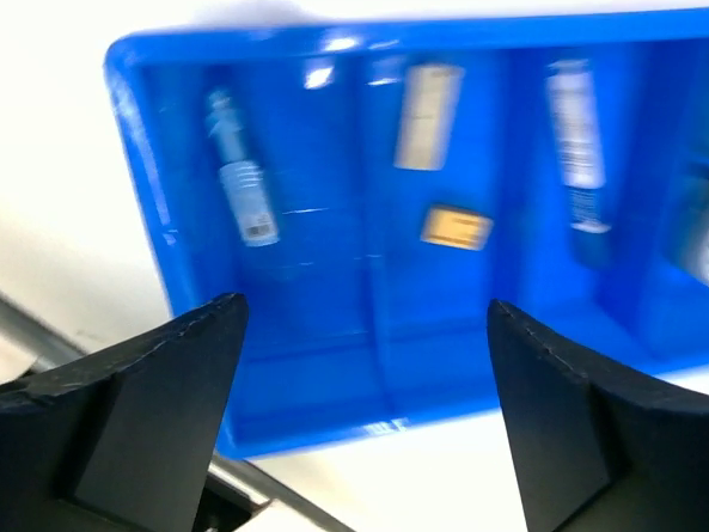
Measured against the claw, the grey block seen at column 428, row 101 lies right.
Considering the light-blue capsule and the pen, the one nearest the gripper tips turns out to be the light-blue capsule.
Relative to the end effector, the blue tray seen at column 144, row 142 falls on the left.
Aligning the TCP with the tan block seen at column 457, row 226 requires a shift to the right.
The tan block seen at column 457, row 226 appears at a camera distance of 11 inches.
